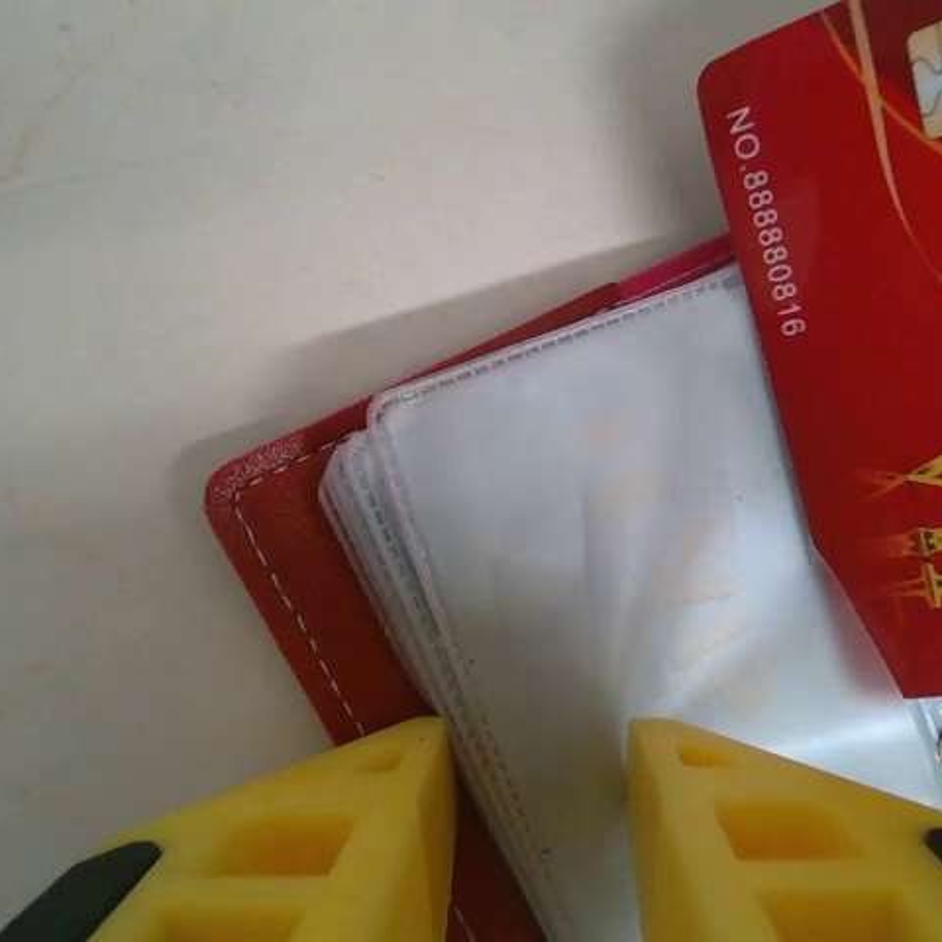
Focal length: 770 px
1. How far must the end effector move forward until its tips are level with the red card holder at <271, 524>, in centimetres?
0.7
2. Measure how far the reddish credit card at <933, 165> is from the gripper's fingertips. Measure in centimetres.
8.0
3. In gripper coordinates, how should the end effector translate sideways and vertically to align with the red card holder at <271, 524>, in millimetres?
left 31 / up 28
